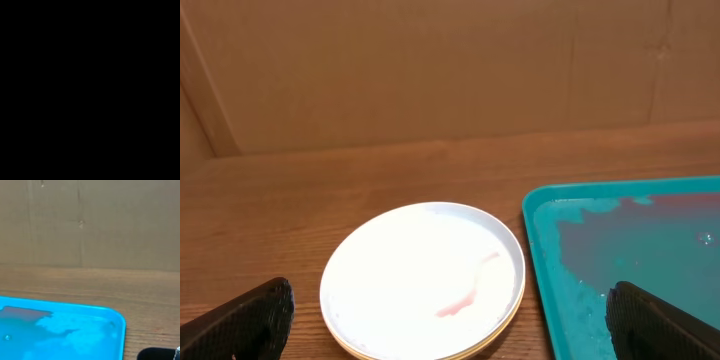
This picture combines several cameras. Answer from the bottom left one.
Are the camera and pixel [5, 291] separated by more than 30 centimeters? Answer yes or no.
yes

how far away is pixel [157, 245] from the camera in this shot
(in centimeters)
I'd estimate 60.2 centimeters.

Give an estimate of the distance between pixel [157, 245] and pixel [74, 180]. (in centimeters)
approx 27.1 centimeters

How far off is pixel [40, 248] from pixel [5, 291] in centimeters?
18.8 centimeters or so.

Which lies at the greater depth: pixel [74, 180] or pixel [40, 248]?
Farther: pixel [40, 248]

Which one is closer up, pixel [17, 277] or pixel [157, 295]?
Pixel [157, 295] is nearer the lens.

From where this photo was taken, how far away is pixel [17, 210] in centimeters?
About 63.7 centimeters from the camera.

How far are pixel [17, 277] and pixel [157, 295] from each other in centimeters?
Looks like 36.4 centimeters.

